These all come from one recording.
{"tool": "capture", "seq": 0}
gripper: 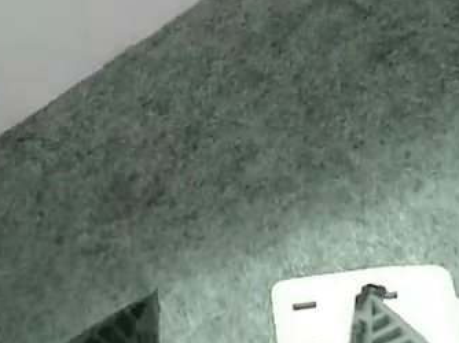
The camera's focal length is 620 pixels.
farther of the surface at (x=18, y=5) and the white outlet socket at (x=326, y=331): The surface at (x=18, y=5).
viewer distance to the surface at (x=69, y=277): 227 mm.
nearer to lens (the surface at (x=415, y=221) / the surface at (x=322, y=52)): The surface at (x=415, y=221).
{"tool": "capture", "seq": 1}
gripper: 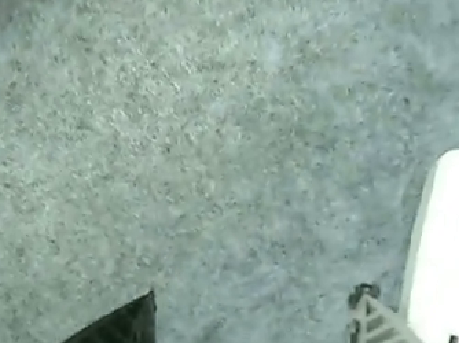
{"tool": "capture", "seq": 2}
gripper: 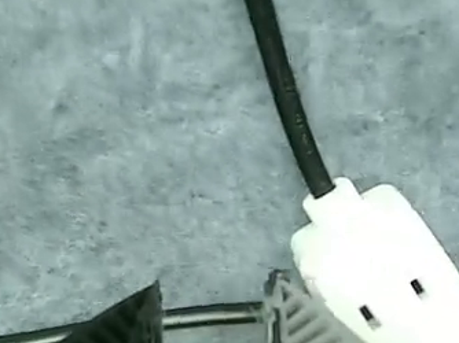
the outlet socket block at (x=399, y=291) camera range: 132 mm.
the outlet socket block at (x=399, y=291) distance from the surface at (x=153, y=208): 57 mm.
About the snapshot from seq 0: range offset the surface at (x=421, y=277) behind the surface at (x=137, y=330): 53 mm.
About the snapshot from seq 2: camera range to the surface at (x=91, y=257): 151 mm.
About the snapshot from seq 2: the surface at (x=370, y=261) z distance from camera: 130 mm.
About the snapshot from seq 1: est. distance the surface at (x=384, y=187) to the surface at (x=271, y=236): 28 mm.
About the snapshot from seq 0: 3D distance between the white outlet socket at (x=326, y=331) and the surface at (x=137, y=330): 70 mm.
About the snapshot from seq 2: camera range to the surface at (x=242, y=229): 147 mm.
